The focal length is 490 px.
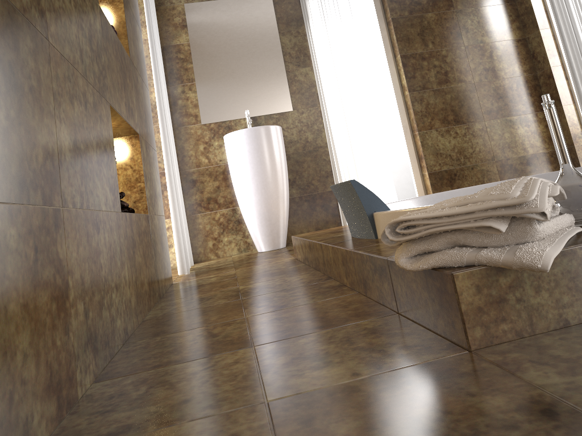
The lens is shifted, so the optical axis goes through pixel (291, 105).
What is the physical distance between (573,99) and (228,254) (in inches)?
128

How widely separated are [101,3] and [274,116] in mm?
2057

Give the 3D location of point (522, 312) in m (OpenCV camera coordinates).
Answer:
(0.39, 0.35, 0.82)

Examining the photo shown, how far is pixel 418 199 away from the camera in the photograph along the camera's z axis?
268cm

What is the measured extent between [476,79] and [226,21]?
2298 mm

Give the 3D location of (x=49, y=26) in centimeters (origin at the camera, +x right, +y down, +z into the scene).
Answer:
(-53, -17, 108)

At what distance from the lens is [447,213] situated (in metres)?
0.87

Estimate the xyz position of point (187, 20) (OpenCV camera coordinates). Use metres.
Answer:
(-0.89, -0.72, 4.21)

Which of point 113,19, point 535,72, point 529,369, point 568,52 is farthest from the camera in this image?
point 535,72

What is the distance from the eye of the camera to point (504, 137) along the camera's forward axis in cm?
436

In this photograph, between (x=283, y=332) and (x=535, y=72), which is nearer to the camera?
(x=283, y=332)

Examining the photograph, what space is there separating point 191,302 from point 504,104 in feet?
11.7

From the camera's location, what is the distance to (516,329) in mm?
811

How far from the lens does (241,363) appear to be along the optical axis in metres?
0.95

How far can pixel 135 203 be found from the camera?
6.96 ft

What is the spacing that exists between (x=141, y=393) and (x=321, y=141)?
3297 mm

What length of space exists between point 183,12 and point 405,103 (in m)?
2.12

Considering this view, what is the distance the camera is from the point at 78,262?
1036mm

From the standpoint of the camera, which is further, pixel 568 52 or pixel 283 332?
pixel 568 52

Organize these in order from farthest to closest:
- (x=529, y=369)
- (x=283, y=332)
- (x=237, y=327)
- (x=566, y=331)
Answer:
(x=237, y=327)
(x=283, y=332)
(x=566, y=331)
(x=529, y=369)

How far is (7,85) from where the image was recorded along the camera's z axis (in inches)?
31.5

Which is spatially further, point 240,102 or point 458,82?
point 458,82

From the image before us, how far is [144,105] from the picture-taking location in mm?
2507
